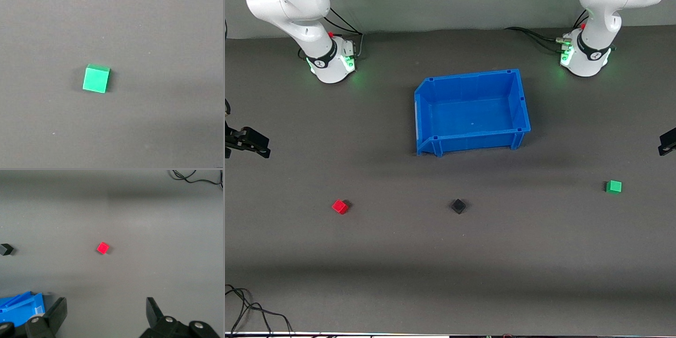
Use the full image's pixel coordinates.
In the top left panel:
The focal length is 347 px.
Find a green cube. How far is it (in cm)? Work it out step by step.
Position in the image: (96, 80)
Endpoints: (84, 76), (109, 81)
Size in the image = √((109 - 84)² + (81 - 76)²) = 25 px
Physical size ≈ 4.0 cm
Distance from the camera = focal length × physical size / size in the image = 347 × 4.0 / 25 = 55.5 cm
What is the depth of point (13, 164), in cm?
59.9
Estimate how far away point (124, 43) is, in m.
0.572
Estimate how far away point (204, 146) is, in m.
0.600
